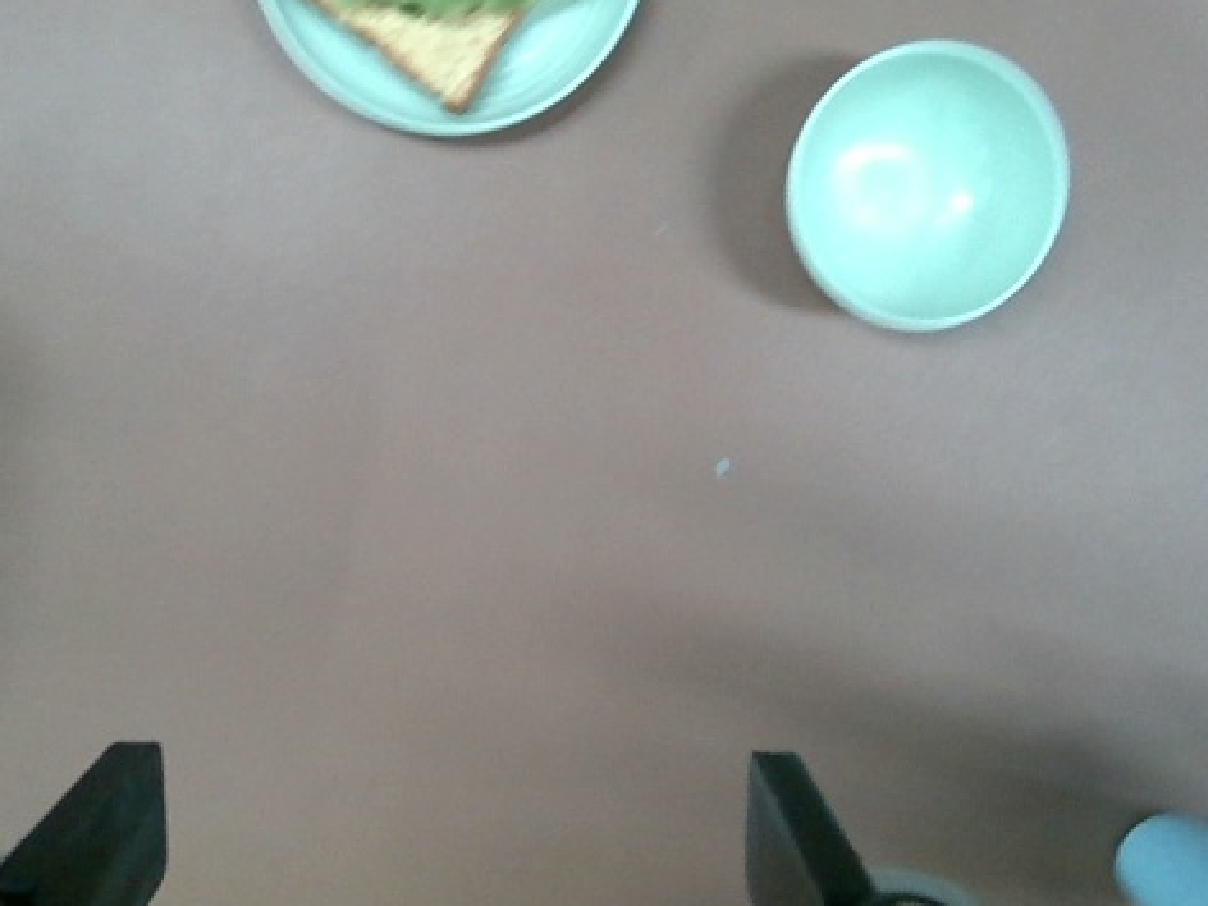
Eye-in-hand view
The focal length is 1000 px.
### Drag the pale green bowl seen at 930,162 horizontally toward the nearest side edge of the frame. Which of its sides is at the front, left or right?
right

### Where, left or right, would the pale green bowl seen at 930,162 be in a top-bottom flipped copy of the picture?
right

